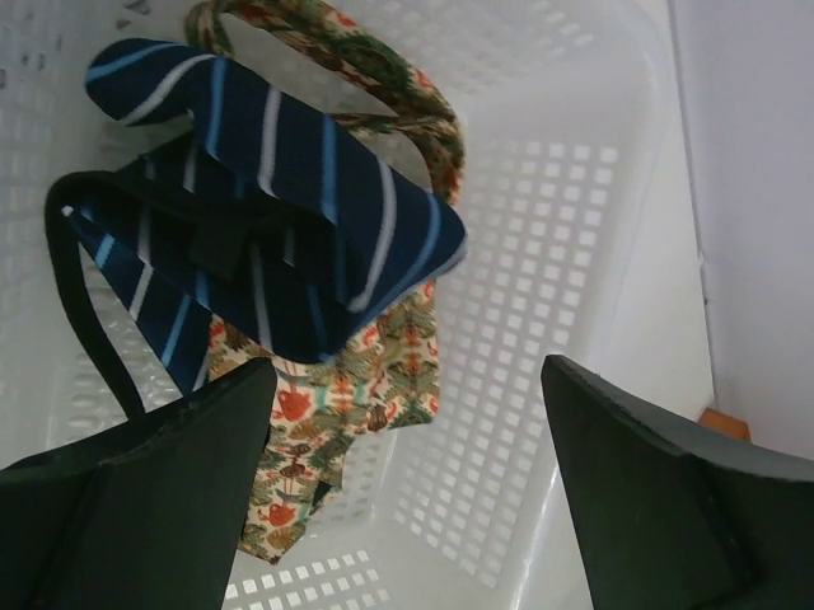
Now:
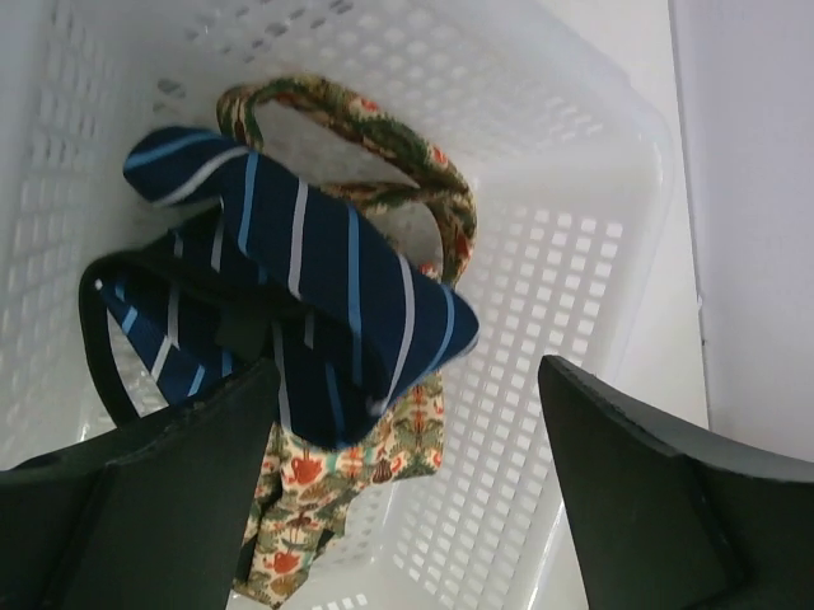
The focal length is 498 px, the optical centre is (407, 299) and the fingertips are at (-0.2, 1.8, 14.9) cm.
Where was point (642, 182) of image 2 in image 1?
[636, 95]
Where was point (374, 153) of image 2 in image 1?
[355, 82]
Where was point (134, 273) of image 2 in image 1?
[101, 195]
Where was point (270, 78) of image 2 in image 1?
out of view
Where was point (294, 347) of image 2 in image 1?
[274, 270]
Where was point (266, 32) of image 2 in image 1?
out of view
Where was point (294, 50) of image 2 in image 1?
out of view
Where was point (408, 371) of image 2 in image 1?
[391, 270]
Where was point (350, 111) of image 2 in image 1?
[326, 25]
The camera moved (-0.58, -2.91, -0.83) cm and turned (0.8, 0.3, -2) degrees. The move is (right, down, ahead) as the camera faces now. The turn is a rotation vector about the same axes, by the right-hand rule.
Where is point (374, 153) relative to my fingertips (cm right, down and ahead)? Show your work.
Same point in image 1: (355, 82)
Lens distortion: small
Without the rotation = (355, 82) rotated by (-0.8, -0.3, 2) degrees = (360, 88)
Parallax in y = 88 - 153 = -65 px
Pixels from centre = 88 - 299 = -211 px
Depth = (focal length × move down - pixels from centre × move ahead) / parallax = (498 × (-2.91) - (-211) × (-0.83)) / (-65) = (-1449.18 - 175.13) / (-65) = -1624.31 / (-65) = 25.0 cm
Right of the camera = (x - centre x) × depth / focal length = (374 - 407) × 25.0 / 498 = -1.7 cm
Down from the camera = (y - centre y) × depth / focal length = (153 - 299) × 25.0 / 498 = -7.3 cm
From the fingertips = (right, down, depth) - fingertips = (-1.7, -7.3, 25.0) - (-0.2, 1.8, 14.9) = (-1.5, -9.1, 10.1) cm
Between the fingers? no
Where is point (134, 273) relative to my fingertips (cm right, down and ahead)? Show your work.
Same point in image 1: (101, 195)
Lens distortion: small
Without the rotation = (101, 195) rotated by (-0.8, -0.3, 2) degrees = (102, 191)
Parallax in y = 191 - 273 = -82 px
Pixels from centre = 191 - 299 = -108 px
Depth = (focal length × move down - pixels from centre × move ahead) / parallax = (498 × (-2.91) - (-108) × (-0.83)) / (-82) = (-1449.18 - 89.64) / (-82) = -1538.82 / (-82) = 18.8 cm
Right of the camera = (x - centre x) × depth / focal length = (134 - 407) × 18.8 / 498 = -10.3 cm
Down from the camera = (y - centre y) × depth / focal length = (273 - 299) × 18.8 / 498 = -1.0 cm
From the fingertips = (right, down, depth) - fingertips = (-10.3, -1.0, 18.8) - (-0.2, 1.8, 14.9) = (-10.1, -2.8, 3.9) cm
Between the fingers? no
